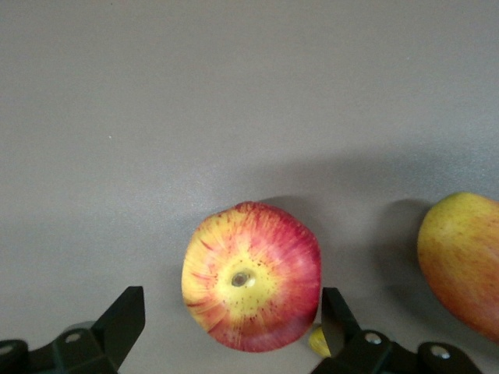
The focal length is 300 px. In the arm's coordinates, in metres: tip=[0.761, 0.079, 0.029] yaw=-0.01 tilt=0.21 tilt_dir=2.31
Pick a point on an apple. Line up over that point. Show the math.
Apple: pixel (251, 287)
Spot straight below the gripper: (233, 304)
Gap right in the picture ≈ 0.015 m
Gap up in the picture ≈ 0.018 m
Picture right, in the arm's axes = (cos(yaw), sin(yaw)) = (cos(-0.01), sin(-0.01)) = (1.000, -0.010)
Picture up, in the arm's axes = (-sin(yaw), cos(yaw)) = (0.010, 1.000)
Move = gap right × picture right + gap up × picture up = 0.015 × (1.000, -0.010) + 0.018 × (0.010, 1.000) = (0.015, 0.018) m
Target = tip + move = (0.761, 0.079) + (0.015, 0.018) = (0.776, 0.097) m
Distance to move = √(0.015² + 0.018²) = 0.023 m
Already lined up (within 0.02 m)? 0.023 ≥ 0.02, so no
